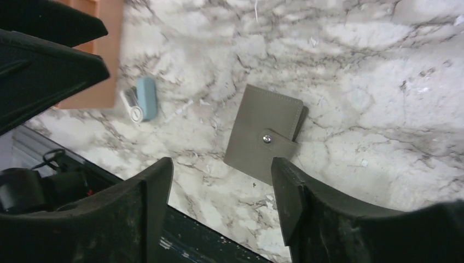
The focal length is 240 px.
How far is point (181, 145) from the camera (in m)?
0.357
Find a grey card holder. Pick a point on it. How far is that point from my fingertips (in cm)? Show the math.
Where the fingertips would meet: at (222, 162), depth: about 14.9 cm
Grey card holder: at (273, 113), depth: about 27.3 cm
Ahead = object depth - fingertip depth = 27.3 - 14.9 = 12.4 cm
Right of the fingertips: about 5.2 cm
Down from the fingertips: about -4.1 cm
Total distance = sqrt(ahead^2 + right^2 + down^2) = sqrt(12.4^2 + 5.2^2 + (-4.1)^2) = 14.1 cm
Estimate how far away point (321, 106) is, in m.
0.261
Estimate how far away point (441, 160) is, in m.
0.219
